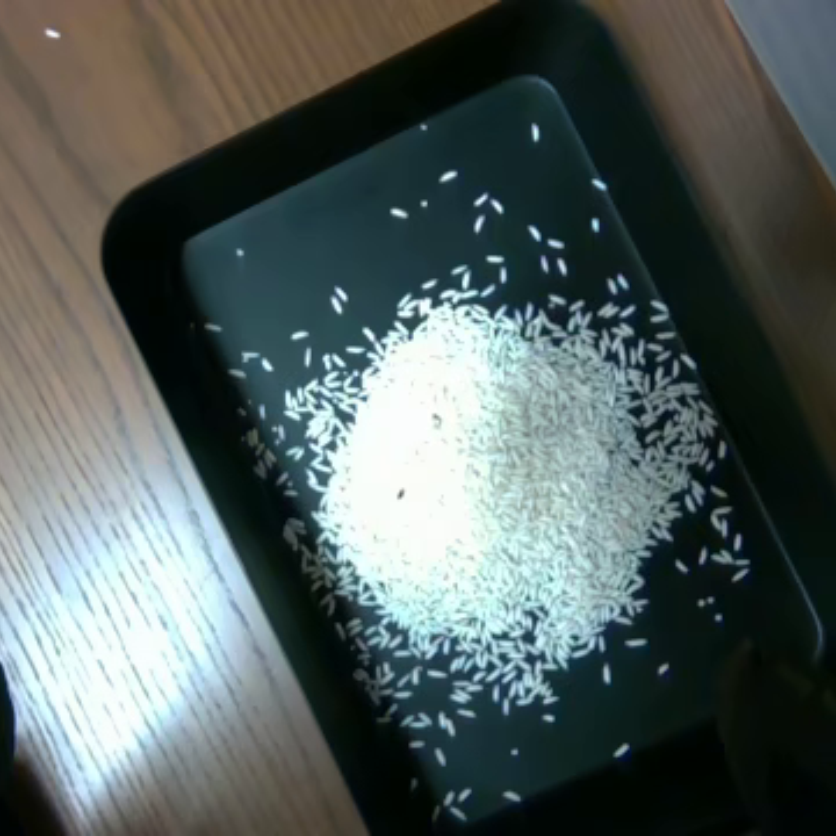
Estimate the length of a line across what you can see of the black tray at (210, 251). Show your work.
Actual size ≈ 19.9 cm
Edge pixels: (259, 591), (765, 342)
Size in pixels = sqrt((765 - 259)^2 + (591 - 342)^2) = 564 px
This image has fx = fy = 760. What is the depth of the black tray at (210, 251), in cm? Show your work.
Depth = focal length * actual size / size in pixels = 760 * 19.9 / 564 = 26.8 cm
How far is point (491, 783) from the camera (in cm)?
28.4
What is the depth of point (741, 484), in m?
0.279
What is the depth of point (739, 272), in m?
0.280
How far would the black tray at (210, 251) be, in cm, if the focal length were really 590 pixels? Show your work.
Depth = focal length * actual size / size in pixels = 590 * 19.9 / 564 = 20.8 cm
